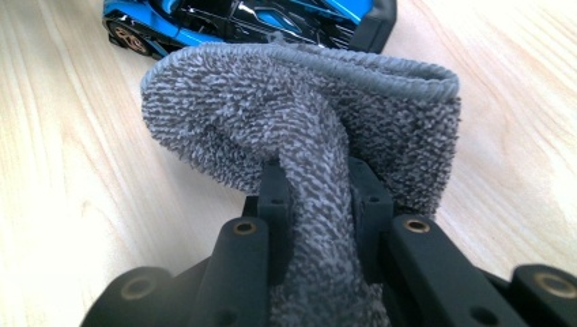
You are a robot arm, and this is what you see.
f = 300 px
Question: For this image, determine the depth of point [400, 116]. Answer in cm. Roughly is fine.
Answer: about 8 cm

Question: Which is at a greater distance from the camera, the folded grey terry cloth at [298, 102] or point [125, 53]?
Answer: point [125, 53]

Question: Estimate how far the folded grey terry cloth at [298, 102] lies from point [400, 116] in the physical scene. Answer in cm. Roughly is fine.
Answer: about 3 cm

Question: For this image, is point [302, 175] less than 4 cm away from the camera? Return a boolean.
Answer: false

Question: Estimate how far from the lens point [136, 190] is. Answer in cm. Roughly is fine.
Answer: about 13 cm

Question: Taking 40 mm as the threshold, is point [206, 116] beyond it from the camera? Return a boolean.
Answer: true

